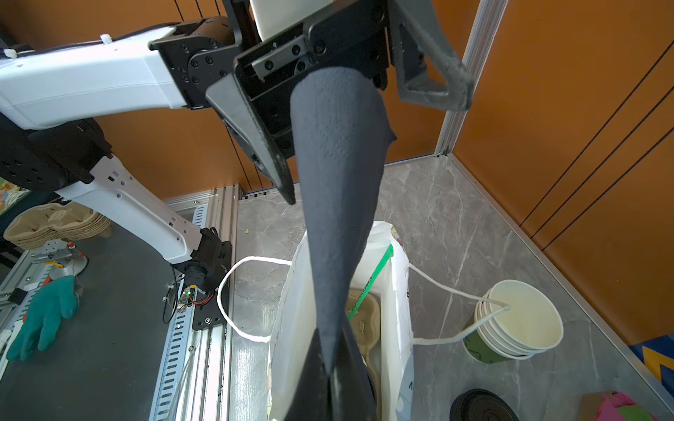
Now determine: the surface at 61,96 or the surface at 200,372, which is farther from the camera?
A) the surface at 61,96 B) the surface at 200,372
Answer:
B
Now determine: the surface at 604,67 or the surface at 352,268, which is farther from the camera?
A) the surface at 352,268 B) the surface at 604,67
Answer:
B
Now determine: the surface at 67,378 or the surface at 217,220, which is farther from the camera?
A) the surface at 67,378 B) the surface at 217,220
Answer:
B
Checking: how far is the surface at 260,220 from my camera right now?
A) 16.1 centimetres B) 33.0 centimetres C) 67.6 centimetres
Answer:
C
How far are the surface at 217,220 and the surface at 604,67 from each other?
A) 168.5 centimetres B) 89.1 centimetres
Answer:
B
